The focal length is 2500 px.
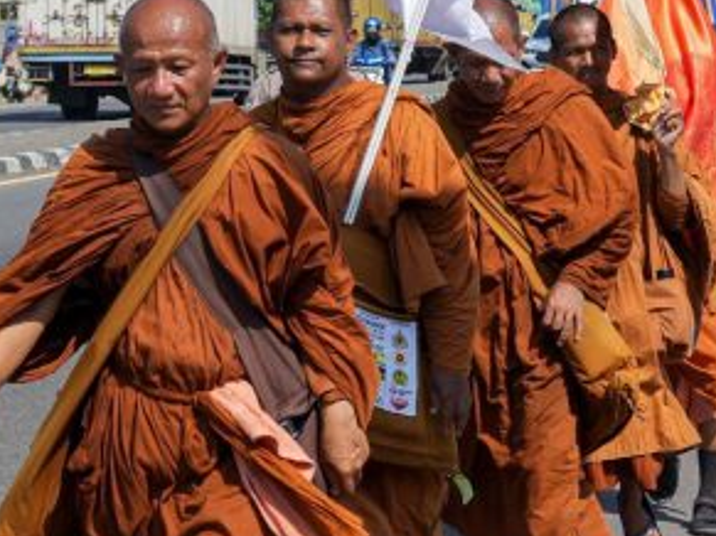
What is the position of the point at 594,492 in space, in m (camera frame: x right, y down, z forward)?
(0.67, 0.64, 7.11)

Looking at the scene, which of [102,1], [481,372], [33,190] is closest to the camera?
[481,372]

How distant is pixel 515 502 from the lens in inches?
257

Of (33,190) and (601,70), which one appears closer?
(601,70)

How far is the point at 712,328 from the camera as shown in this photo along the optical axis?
8275mm

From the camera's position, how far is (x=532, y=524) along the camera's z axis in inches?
255

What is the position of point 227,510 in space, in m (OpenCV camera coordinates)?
(-0.24, 0.45, 4.66)

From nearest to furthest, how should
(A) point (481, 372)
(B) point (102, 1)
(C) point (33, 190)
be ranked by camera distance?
1. (A) point (481, 372)
2. (C) point (33, 190)
3. (B) point (102, 1)

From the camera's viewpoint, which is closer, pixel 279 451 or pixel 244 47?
pixel 279 451

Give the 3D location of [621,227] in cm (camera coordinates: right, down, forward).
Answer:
(71, -11, 671)

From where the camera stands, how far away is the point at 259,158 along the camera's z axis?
475 cm

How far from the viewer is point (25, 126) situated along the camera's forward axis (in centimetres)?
3693

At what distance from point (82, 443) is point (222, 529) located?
0.35m

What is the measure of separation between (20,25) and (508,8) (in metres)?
30.3

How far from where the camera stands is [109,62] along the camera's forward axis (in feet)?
122

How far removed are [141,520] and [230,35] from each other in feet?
117

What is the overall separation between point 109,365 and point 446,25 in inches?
73.3

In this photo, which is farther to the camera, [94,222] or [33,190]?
[33,190]

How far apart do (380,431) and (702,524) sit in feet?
9.38

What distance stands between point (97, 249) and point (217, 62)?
0.43 meters

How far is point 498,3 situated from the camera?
6808 mm

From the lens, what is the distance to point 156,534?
4.69 metres

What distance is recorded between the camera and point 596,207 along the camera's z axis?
6.64 metres
